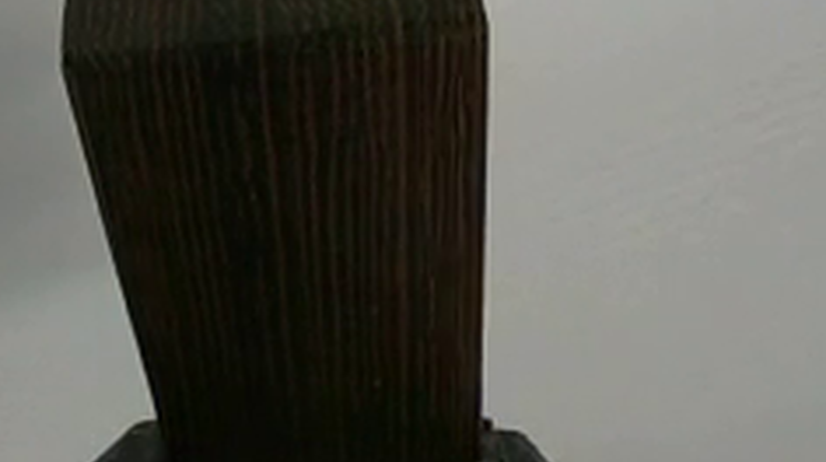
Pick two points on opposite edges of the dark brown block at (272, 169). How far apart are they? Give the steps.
Real span ≈ 3.0 cm
Edges: (97, 186), (484, 149)
Span in the image = √((484 - 97)² + (186 - 149)²) = 389 px
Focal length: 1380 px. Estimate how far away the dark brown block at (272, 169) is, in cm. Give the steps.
Depth = focal length · real span / span in the image = 1380 · 3.0 / 389 = 10.6 cm
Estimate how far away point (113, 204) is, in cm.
10.7
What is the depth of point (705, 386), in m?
0.314
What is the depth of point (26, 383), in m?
0.270
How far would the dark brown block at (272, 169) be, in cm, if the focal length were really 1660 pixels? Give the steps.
Depth = focal length · real span / span in the image = 1660 · 3.0 / 389 = 12.8 cm
